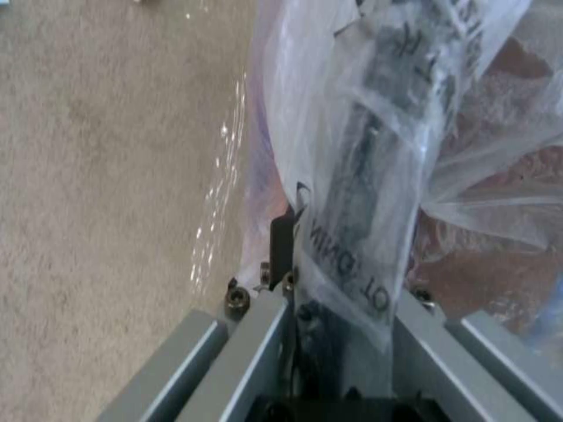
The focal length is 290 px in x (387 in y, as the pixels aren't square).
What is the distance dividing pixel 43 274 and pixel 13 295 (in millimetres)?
49

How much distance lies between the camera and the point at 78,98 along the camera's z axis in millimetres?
423

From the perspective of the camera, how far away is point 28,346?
433mm

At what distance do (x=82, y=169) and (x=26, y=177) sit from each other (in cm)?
7.9

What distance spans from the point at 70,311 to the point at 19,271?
8.5cm

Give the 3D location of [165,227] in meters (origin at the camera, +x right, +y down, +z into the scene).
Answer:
(-0.182, 0.020, 0.447)

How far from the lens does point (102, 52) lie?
423 mm

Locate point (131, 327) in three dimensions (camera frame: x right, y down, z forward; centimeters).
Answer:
(-23.6, 13.9, 44.8)

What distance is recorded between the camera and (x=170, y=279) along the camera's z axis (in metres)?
0.453

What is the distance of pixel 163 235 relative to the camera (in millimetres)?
448

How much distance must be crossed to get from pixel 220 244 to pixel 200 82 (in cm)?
19.2

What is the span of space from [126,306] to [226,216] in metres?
0.188

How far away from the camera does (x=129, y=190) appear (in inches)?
17.25

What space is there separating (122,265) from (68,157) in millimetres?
145

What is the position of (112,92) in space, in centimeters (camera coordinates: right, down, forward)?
(-25.4, -13.4, 42.8)

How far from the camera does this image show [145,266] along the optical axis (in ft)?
1.466

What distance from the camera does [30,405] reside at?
1.429ft

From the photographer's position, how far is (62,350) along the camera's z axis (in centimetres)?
43.8
